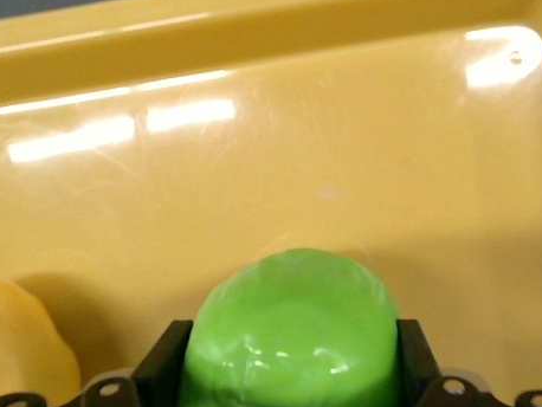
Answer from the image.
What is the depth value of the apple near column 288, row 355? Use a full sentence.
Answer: The range from the camera to the apple near column 288, row 355 is 12.3 cm.
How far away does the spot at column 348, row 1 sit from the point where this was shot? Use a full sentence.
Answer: The range from the camera to the spot at column 348, row 1 is 16.2 cm.
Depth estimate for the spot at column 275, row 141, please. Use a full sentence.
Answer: The depth of the spot at column 275, row 141 is 19.3 cm.
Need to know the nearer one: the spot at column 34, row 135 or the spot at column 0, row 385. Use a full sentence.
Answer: Comparing the spot at column 34, row 135 with the spot at column 0, row 385, the nearer to the camera is the spot at column 0, row 385.
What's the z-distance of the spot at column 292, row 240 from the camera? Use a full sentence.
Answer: The z-distance from the camera to the spot at column 292, row 240 is 19.4 cm.
